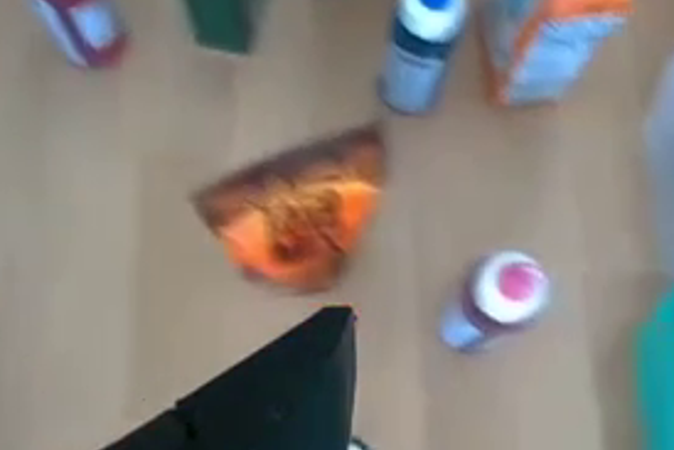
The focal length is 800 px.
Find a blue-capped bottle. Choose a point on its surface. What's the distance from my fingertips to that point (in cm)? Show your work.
Where the fingertips would meet: at (534, 344), depth ≈ 10.9 cm
Blue-capped bottle: at (429, 13), depth ≈ 35.8 cm
Ahead = object depth - fingertip depth = 35.8 - 10.9 = 24.9 cm
Right of the fingertips ≈ -2.3 cm
Down from the fingertips ≈ -10.6 cm
Total distance = sqrt(ahead^2 + right^2 + down^2) = sqrt(24.9^2 + (-2.3)^2 + (-10.6)^2) = 27.2 cm
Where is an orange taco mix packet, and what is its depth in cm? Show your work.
Pixel: (289, 212)
Edge pixels: (226, 251), (379, 190)
Span in the image = sqrt((379 - 226)^2 + (251 - 190)^2) = 165 px
Actual span ≈ 7.2 cm
Depth = focal length * actual span / span in the image = 800 * 7.2 / 165 = 34.9 cm
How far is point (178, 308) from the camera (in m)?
0.394
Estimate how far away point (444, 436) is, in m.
0.398
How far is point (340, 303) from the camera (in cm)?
40.8
